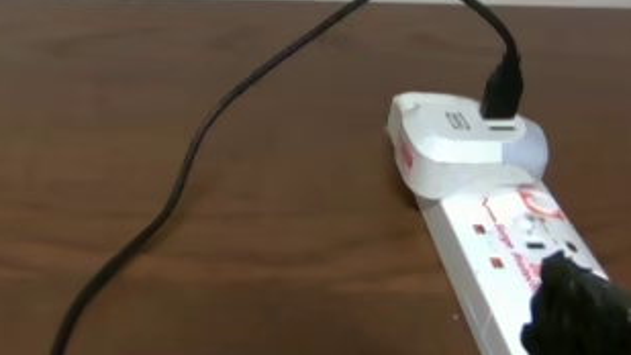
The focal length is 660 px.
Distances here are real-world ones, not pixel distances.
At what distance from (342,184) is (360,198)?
1.5cm

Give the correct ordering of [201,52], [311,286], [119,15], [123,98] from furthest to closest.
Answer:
[119,15] → [201,52] → [123,98] → [311,286]

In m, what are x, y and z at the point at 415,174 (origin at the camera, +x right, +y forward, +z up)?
(0.049, 0.362, 0.003)

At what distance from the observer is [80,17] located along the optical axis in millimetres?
535

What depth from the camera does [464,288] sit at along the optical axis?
331 mm

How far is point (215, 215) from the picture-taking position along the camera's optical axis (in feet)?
1.19

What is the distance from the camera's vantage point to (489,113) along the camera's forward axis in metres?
0.36

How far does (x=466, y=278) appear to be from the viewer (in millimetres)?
329

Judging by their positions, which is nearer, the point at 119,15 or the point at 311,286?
the point at 311,286

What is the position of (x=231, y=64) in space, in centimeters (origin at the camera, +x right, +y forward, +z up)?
(-6.4, 49.7, 8.6)

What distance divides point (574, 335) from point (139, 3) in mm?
543

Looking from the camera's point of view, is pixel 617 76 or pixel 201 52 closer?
pixel 201 52

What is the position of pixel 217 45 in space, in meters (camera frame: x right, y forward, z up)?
(-0.078, 0.519, 0.105)

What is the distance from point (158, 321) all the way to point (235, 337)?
0.117ft

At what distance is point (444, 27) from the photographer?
58.9 cm

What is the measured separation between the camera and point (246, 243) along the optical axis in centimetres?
34.8

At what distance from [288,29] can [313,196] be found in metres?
0.22

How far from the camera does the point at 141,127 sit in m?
0.42

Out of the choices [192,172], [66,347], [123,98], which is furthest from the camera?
[123,98]

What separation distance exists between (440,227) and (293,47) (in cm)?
21.0

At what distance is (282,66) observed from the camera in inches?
19.78

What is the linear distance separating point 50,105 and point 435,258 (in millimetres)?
261

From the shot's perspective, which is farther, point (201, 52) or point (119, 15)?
point (119, 15)
